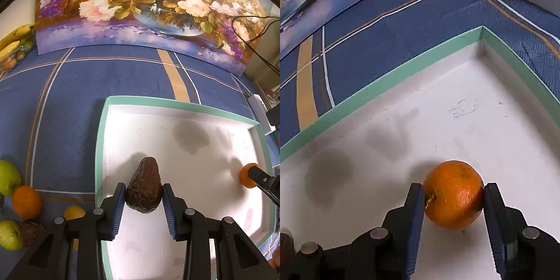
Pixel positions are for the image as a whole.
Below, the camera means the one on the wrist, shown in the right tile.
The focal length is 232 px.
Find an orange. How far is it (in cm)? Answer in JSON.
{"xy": [453, 194], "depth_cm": 11.4}
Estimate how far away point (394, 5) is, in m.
0.251
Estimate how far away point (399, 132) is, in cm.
17.6
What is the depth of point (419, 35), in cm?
21.6
